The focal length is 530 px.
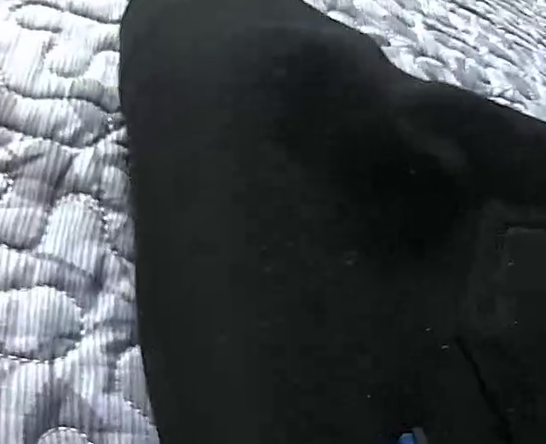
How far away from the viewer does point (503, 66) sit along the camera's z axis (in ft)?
0.988

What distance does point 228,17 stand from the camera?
0.131 m

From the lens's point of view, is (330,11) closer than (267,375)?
No

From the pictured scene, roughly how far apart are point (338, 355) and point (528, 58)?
0.330 meters

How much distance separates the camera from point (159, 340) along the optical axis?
0.099 m

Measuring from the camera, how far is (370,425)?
100mm

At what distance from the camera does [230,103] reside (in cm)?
11.6

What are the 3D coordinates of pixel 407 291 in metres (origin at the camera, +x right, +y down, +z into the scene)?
(0.034, 0.017, 0.129)

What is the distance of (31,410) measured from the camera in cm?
10.8

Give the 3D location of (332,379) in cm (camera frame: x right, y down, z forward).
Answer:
(1.2, 3.1, 9.9)

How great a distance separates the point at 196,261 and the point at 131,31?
80 mm

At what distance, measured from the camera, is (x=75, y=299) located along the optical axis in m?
0.129

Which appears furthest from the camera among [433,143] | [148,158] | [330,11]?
[330,11]

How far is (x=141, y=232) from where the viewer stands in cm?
11.1

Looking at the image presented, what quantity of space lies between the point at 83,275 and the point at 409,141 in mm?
94

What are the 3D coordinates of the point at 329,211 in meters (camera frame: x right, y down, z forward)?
(0.013, -0.002, 0.119)

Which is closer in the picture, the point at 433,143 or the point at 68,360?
the point at 68,360

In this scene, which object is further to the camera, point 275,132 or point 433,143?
point 433,143

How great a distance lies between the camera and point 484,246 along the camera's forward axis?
14.5 cm

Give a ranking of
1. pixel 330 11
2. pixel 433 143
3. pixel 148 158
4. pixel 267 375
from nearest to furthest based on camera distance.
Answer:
1. pixel 267 375
2. pixel 148 158
3. pixel 433 143
4. pixel 330 11

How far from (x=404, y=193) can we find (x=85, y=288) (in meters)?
0.087

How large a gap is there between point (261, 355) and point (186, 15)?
0.298ft

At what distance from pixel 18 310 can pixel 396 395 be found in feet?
0.312
